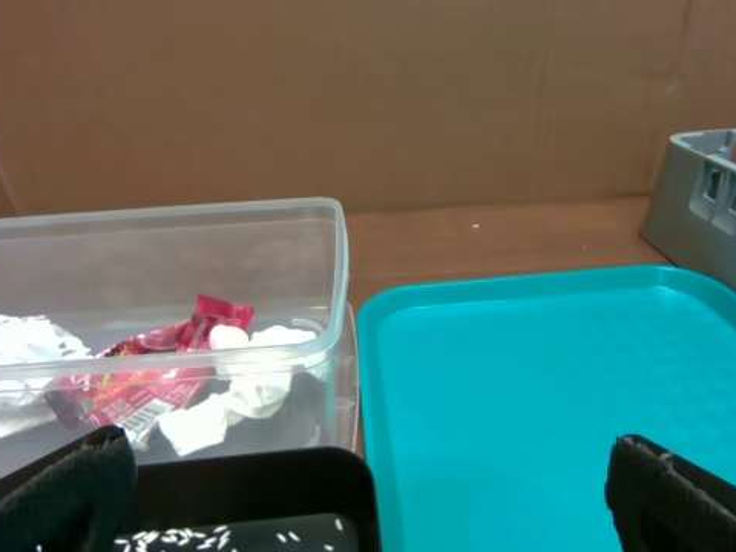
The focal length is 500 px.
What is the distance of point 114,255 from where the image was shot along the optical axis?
395 mm

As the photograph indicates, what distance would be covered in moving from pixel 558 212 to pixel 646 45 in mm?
195

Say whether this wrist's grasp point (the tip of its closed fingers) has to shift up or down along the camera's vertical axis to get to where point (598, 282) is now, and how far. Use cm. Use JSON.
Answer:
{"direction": "up", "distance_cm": 2.8}

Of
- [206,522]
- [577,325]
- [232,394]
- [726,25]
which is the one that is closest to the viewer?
[206,522]

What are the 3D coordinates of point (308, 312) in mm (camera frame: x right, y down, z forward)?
(-50, 30, 421)

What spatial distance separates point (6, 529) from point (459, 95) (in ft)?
1.825

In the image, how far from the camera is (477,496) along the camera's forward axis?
0.882 feet

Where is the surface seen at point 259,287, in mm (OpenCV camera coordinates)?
(-91, 10, 420)

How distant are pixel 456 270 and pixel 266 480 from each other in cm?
29.2

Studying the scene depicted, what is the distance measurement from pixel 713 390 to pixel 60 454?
0.373m

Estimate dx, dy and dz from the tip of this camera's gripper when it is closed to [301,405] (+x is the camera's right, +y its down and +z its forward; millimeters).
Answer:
(-40, 44, 206)

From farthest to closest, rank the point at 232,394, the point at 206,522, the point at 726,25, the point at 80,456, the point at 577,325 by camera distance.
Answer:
1. the point at 726,25
2. the point at 577,325
3. the point at 232,394
4. the point at 206,522
5. the point at 80,456

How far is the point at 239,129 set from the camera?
0.566m

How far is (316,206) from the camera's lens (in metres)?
0.374

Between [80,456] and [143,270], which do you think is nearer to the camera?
[80,456]

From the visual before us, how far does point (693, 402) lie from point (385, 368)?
7.99 inches

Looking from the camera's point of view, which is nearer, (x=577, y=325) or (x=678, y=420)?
(x=678, y=420)

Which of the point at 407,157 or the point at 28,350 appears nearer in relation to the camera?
the point at 28,350

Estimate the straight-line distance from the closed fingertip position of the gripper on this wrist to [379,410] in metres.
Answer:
0.233

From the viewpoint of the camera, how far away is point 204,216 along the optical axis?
1.241 ft

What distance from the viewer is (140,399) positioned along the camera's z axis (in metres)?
0.297

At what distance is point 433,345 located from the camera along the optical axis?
0.384 metres

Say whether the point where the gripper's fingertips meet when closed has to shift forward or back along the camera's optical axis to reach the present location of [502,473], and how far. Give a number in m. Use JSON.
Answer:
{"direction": "forward", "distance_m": 0.186}

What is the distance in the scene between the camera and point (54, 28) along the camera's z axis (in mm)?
514

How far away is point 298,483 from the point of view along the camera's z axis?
9.93 inches

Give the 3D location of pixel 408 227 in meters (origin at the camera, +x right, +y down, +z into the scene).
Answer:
(0.047, -0.055, 0.572)

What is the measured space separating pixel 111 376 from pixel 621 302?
0.382 metres
